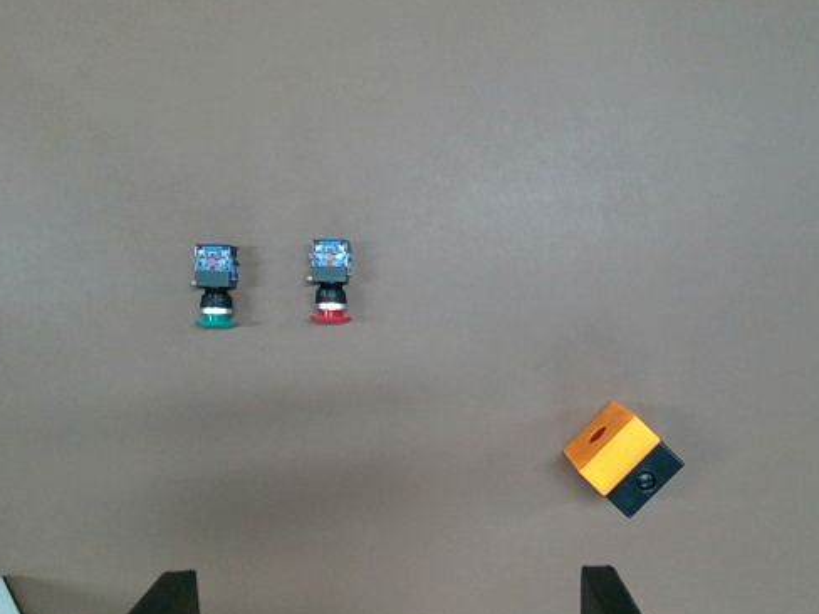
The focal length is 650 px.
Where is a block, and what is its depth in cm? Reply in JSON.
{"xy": [618, 453], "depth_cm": 58.0}
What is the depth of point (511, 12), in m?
0.611
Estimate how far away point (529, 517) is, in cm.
66.9
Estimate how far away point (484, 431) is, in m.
0.658
